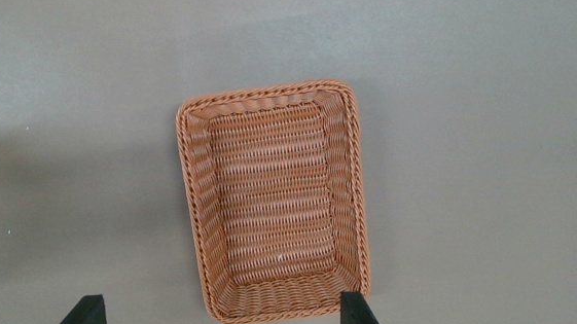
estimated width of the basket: 24.0 centimeters
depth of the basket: 59.7 centimeters
